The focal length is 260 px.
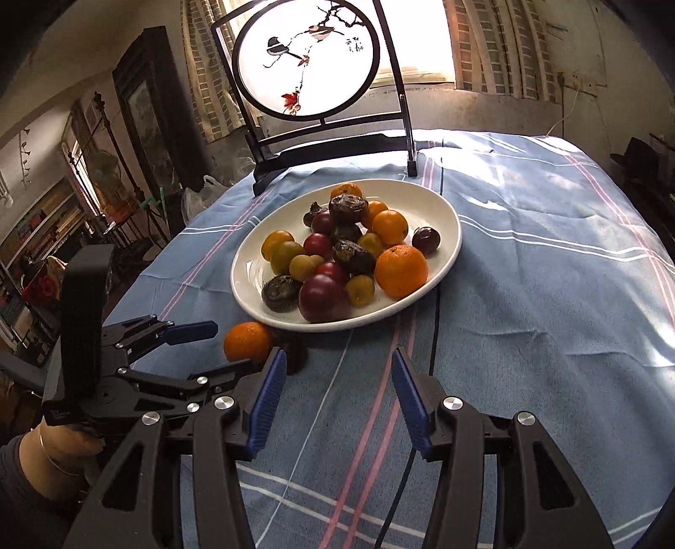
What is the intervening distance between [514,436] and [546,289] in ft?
0.656

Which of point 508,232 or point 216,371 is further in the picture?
point 508,232

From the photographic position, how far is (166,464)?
0.167 ft

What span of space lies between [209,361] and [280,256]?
0.133 meters

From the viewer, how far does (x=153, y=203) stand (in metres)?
1.527

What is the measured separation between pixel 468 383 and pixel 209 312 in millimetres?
283

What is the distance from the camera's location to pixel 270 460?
0.501ft

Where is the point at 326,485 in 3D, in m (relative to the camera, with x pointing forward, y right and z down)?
(0.132, -0.008, 0.128)

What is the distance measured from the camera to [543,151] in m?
0.403

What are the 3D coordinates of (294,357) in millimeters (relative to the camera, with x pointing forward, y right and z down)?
(202, -36, 56)

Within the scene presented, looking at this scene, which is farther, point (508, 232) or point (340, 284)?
point (508, 232)

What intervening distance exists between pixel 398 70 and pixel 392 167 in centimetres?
20.3

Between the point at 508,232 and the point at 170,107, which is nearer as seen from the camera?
the point at 508,232

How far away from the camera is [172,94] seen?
1011 mm

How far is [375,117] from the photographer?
42.4 centimetres

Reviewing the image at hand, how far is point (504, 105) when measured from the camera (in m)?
0.725

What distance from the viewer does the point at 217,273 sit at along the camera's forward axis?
329mm
